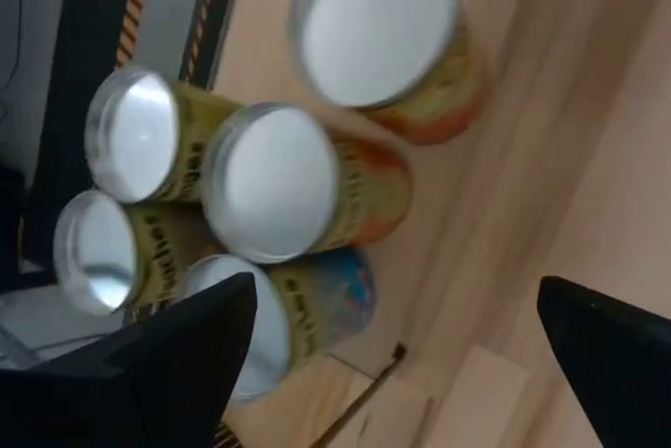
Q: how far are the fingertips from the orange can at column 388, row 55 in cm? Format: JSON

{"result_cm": 9.7}

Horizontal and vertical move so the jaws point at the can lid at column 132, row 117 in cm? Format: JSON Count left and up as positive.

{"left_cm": 12.6, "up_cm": 4.0}

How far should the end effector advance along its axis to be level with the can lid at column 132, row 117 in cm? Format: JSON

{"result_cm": 10.3}

